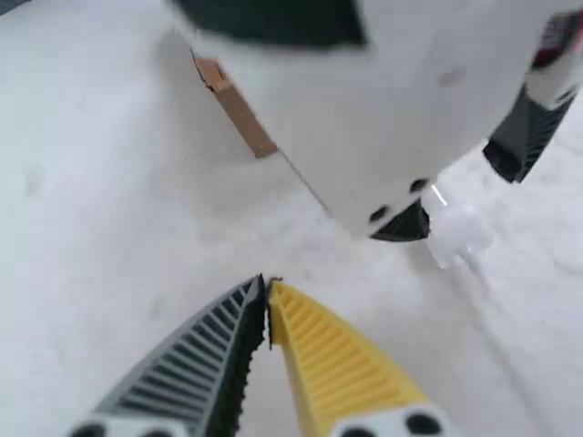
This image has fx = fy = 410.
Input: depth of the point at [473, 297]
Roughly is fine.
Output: The point at [473, 297] sits about 16 centimeters away.
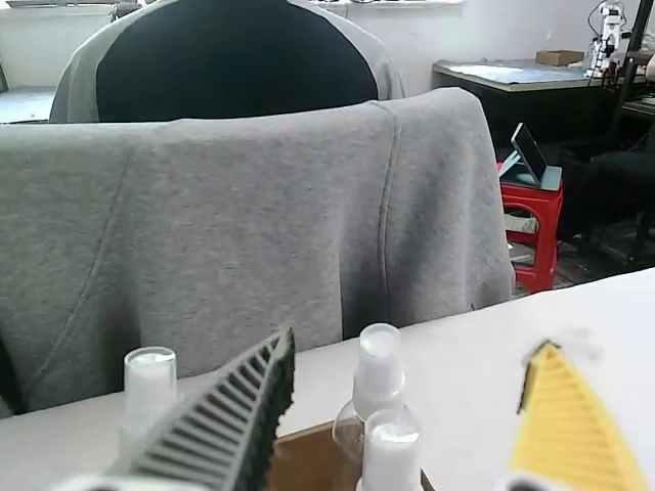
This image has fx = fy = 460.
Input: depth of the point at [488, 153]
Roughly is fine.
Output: The point at [488, 153] sits about 42 centimeters away.
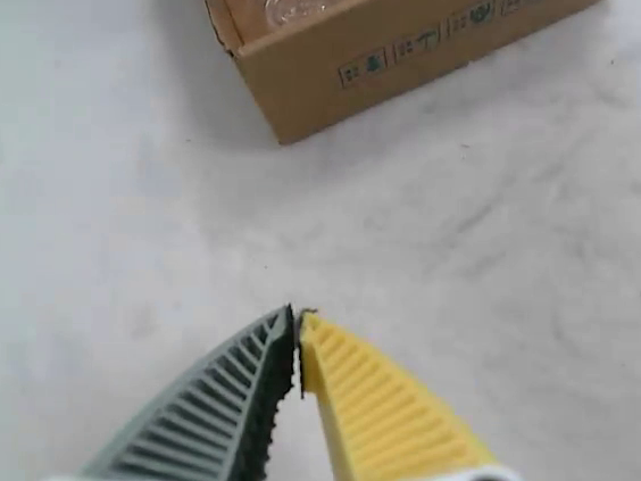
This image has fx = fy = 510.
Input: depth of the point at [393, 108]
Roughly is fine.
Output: The point at [393, 108] sits about 21 centimeters away.
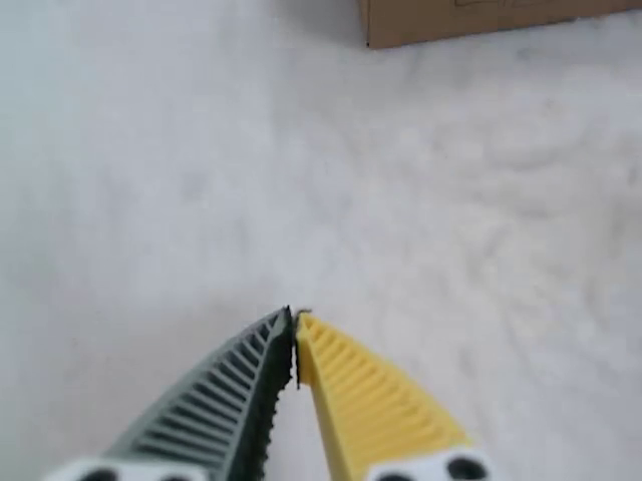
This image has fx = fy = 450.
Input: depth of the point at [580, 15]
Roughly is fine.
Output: The point at [580, 15] sits about 19 centimeters away.
